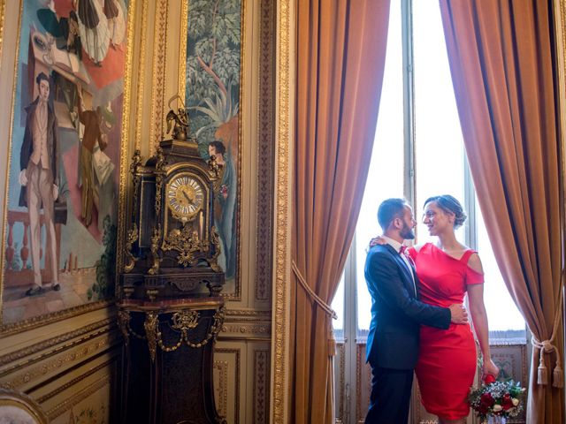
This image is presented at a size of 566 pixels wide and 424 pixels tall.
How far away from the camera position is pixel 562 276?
3.16 meters

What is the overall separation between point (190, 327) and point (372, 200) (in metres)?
1.70

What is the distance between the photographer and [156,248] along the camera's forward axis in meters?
2.69

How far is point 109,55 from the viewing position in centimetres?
284

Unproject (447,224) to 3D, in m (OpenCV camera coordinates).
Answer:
(1.02, 0.08, 2.87)

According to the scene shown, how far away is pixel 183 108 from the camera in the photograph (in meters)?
3.41

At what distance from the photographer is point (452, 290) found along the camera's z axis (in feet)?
9.00

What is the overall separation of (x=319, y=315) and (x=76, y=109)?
1964 mm

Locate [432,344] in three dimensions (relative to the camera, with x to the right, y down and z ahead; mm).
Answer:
(885, 786, 2760)

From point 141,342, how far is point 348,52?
7.88ft

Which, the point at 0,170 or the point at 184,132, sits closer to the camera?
the point at 0,170

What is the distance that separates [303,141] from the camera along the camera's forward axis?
325 cm

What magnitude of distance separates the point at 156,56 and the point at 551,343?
11.3 ft

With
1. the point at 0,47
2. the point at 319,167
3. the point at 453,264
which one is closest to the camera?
the point at 0,47

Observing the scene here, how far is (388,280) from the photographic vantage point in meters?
2.63

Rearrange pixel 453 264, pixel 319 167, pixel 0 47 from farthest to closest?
pixel 319 167
pixel 453 264
pixel 0 47

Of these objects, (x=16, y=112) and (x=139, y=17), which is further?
(x=139, y=17)

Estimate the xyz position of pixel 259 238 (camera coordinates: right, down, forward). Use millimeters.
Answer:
(-169, 195, 3350)

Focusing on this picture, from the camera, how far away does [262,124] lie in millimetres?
3410

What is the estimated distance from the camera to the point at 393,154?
3.66m

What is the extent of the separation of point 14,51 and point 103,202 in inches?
44.9

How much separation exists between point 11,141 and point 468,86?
291cm

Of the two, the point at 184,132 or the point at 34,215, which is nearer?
the point at 34,215
